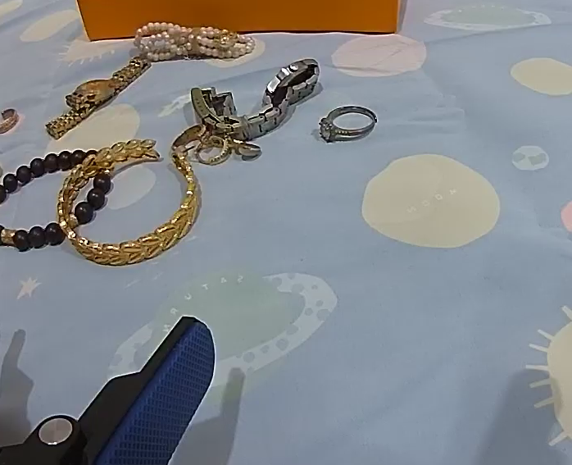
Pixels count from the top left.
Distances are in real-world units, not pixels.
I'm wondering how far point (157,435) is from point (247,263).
83 millimetres
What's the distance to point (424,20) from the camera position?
263 millimetres
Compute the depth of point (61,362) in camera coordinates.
156 millimetres
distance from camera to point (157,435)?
93 millimetres
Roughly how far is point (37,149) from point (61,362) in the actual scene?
128 millimetres
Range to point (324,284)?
160 millimetres
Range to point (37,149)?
239 millimetres
